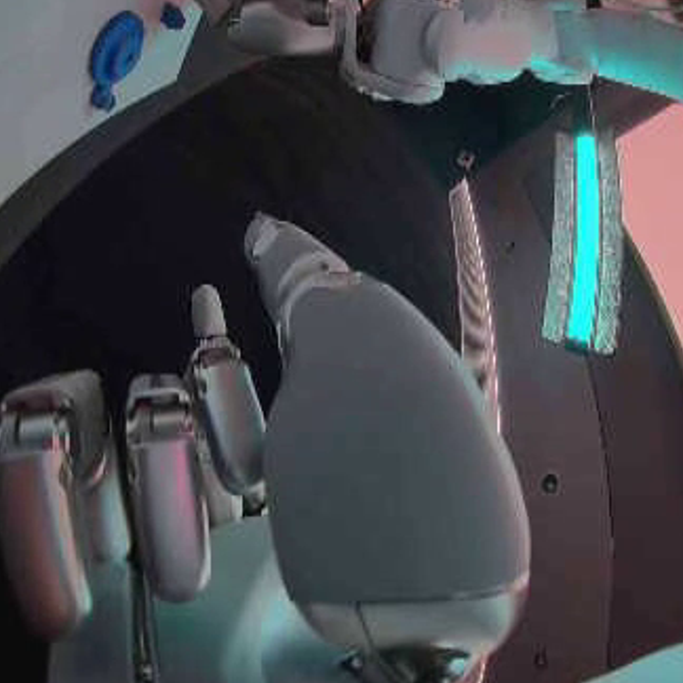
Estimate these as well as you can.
In this photo, of point [201, 43] and point [89, 127], the one closer to the camera is point [89, 127].
The direct distance between point [112, 135] and point [95, 167] works out to 1.5in.
Of point [112, 135] and point [41, 222], the one with the larger depth is point [112, 135].
Point [95, 167] appears at a camera distance of 9.5in.
